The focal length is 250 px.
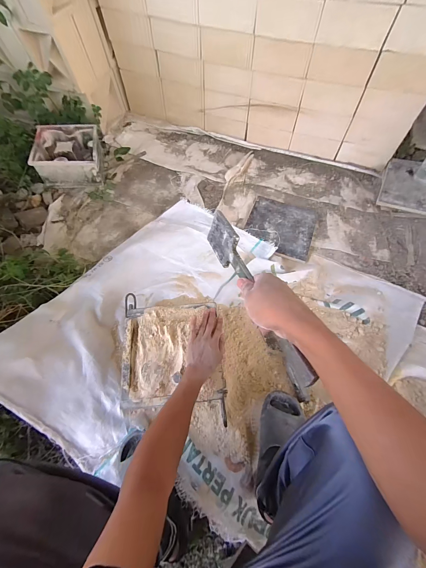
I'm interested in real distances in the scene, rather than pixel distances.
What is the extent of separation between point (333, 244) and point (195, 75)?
0.851 m

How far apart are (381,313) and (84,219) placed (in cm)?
108.6

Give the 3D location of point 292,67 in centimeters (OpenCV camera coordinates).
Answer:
(27.0, -73.0, 83.3)

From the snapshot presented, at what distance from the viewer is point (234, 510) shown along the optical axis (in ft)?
1.820

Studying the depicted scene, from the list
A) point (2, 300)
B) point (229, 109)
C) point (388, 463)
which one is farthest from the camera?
point (229, 109)

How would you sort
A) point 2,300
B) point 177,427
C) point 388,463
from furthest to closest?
1. point 2,300
2. point 177,427
3. point 388,463

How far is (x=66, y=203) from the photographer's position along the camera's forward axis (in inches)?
38.32

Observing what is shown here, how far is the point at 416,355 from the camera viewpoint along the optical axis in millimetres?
693

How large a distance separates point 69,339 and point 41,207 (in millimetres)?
577

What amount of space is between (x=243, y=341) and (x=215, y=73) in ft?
3.283

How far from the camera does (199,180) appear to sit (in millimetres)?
1041

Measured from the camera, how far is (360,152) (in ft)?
3.200

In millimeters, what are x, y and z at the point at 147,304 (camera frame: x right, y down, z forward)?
(-206, 66, 776)

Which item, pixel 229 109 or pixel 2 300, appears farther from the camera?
pixel 229 109

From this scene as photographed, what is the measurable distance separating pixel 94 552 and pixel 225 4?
1249 mm

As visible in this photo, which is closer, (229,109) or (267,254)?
(267,254)

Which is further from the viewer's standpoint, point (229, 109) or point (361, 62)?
point (229, 109)

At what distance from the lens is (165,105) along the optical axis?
1113 millimetres

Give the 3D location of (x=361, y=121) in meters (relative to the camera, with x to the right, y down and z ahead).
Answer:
(0.536, -0.587, 0.891)

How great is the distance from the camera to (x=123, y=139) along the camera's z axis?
111.3 centimetres

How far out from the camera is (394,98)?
79.9 centimetres

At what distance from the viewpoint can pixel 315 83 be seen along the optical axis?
2.782ft

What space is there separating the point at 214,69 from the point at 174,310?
92.9 cm
